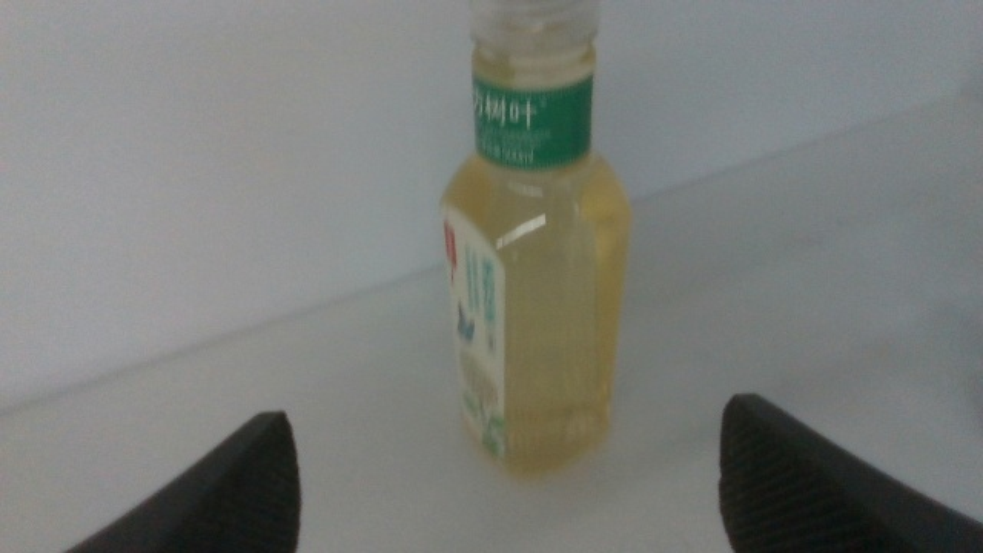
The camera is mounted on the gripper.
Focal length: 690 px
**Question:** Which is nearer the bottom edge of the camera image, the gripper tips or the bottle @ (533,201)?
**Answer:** The gripper tips are closer to the bottom edge than the bottle @ (533,201).

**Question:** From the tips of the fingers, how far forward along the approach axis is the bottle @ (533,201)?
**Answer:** Roughly 132 mm ahead of the tips.

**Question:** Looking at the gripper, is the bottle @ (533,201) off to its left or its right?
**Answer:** Right for the bottle @ (533,201).

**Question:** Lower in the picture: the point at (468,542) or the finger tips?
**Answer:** The point at (468,542) is lower in the picture.

